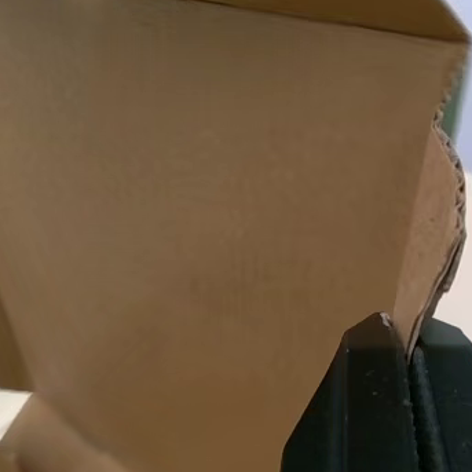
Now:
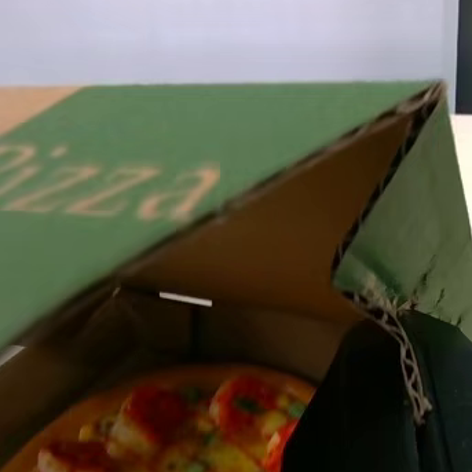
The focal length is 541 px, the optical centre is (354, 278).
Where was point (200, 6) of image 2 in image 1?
hidden
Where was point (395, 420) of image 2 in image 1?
on the gripper
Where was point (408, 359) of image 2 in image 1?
on the gripper
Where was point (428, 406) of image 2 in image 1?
on the gripper
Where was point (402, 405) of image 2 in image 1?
on the gripper
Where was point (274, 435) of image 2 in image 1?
out of view
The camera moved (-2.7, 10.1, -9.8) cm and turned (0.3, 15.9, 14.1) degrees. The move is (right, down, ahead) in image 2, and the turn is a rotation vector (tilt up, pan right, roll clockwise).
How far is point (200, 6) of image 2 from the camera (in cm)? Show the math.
Match in image 1: hidden, so can't triangulate
Depth ≈ 75.9 cm
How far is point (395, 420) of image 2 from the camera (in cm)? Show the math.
Match in image 1: it moves with the camera, so can't triangulate
Depth ≈ 6.3 cm
